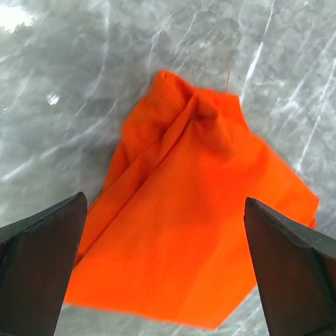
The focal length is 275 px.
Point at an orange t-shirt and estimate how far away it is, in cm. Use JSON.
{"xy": [190, 211], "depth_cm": 22.3}
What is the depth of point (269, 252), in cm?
11.0
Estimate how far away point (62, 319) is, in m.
0.259
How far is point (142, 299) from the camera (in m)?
0.243
